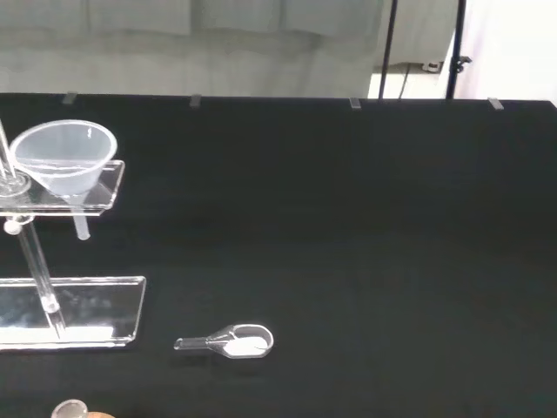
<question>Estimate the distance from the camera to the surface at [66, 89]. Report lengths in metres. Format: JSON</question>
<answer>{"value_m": 1.47}</answer>
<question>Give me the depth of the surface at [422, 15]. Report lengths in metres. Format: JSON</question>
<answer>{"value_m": 1.77}</answer>
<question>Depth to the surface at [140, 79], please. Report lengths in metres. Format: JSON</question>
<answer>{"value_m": 1.47}</answer>
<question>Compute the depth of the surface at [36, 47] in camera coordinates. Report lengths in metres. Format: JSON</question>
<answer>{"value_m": 1.40}</answer>
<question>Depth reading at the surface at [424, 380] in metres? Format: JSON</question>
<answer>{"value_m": 0.57}</answer>
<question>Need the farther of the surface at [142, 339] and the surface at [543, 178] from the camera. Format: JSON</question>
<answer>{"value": "surface at [543, 178]"}</answer>
